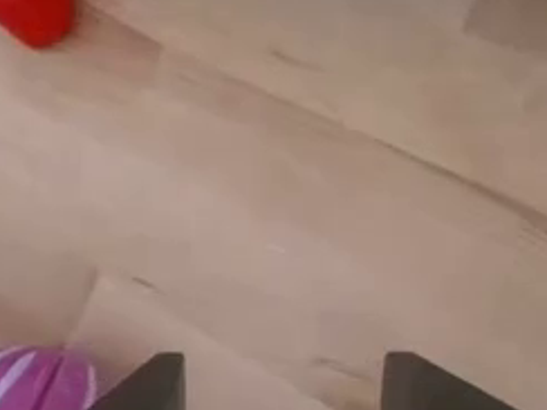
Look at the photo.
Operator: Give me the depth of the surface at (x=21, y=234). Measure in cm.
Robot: about 30 centimetres
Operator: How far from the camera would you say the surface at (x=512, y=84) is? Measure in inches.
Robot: about 10 inches
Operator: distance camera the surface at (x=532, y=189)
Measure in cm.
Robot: about 25 centimetres
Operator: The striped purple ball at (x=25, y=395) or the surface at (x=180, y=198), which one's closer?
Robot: the striped purple ball at (x=25, y=395)
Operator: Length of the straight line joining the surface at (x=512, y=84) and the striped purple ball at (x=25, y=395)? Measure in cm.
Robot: about 20 centimetres
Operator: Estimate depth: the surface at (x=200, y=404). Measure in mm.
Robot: about 267 millimetres
